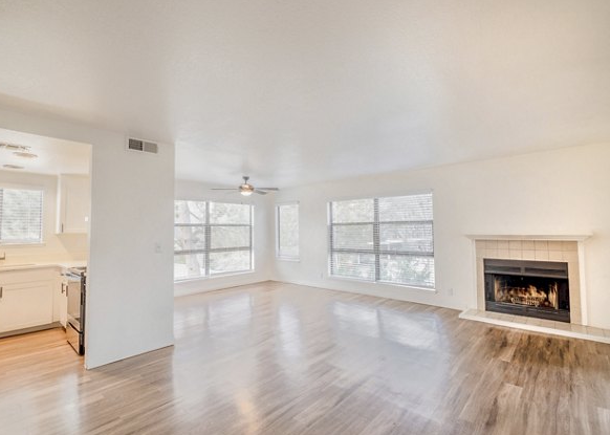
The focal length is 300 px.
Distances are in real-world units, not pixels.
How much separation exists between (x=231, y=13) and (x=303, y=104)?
120 centimetres

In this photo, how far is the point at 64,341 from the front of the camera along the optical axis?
3.96 meters

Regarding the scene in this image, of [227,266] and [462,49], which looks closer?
[462,49]

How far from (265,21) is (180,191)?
5.67 m

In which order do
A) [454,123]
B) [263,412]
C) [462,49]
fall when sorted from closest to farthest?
1. [462,49]
2. [263,412]
3. [454,123]

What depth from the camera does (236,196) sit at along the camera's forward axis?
777cm

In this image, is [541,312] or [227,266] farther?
[227,266]

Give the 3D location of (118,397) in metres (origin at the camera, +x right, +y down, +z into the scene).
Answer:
(-1.61, 1.56, 2.57)

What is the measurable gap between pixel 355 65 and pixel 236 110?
125 cm

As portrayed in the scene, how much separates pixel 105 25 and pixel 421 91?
7.37 feet

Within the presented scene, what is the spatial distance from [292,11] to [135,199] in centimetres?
291

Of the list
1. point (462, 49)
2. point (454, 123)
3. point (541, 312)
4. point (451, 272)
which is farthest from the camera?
point (451, 272)

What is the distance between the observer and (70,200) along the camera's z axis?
15.4 feet

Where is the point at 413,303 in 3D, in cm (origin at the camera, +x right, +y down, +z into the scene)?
(208, 165, 573)

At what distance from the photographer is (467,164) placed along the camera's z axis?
5.23 metres

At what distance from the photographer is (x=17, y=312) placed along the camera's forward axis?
4.13 metres

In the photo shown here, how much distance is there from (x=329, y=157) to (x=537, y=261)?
3537 mm

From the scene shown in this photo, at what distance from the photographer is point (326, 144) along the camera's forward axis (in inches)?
156

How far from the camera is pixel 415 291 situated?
5808mm

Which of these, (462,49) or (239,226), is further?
(239,226)

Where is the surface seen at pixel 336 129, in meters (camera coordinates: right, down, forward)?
(0.36, -1.00, 3.40)

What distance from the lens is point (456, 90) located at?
250 centimetres

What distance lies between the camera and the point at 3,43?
69.9 inches
